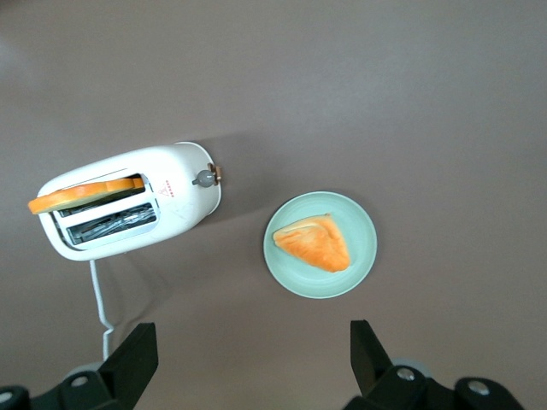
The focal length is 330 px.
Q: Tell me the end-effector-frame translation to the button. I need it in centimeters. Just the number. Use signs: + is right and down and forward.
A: [-9.2, -5.2, 30.2]
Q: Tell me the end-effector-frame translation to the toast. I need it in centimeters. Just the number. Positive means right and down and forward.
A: [-20.7, -3.7, 22.1]
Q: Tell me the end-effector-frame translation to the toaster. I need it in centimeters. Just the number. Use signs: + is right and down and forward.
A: [-12.6, -3.4, 28.6]
